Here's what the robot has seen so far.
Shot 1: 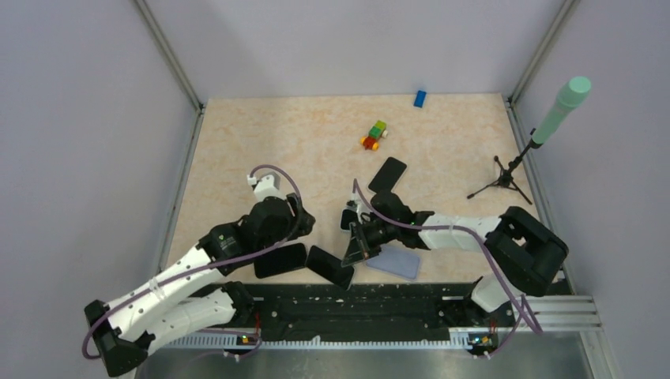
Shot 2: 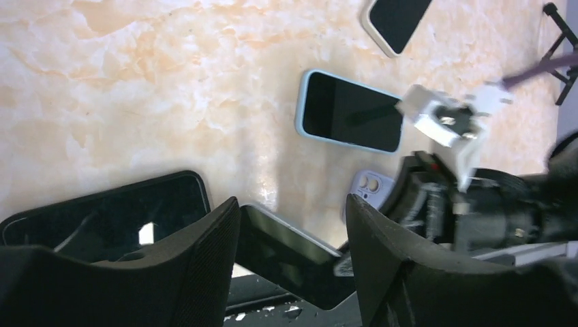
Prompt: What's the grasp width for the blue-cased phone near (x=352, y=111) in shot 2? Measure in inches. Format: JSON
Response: {"answer_in": 2.9}

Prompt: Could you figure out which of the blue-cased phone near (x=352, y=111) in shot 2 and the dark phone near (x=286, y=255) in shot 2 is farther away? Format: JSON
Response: {"answer": "blue-cased phone"}

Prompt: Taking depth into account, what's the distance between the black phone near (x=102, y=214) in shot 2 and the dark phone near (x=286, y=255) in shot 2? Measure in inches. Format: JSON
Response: {"answer_in": 6.3}

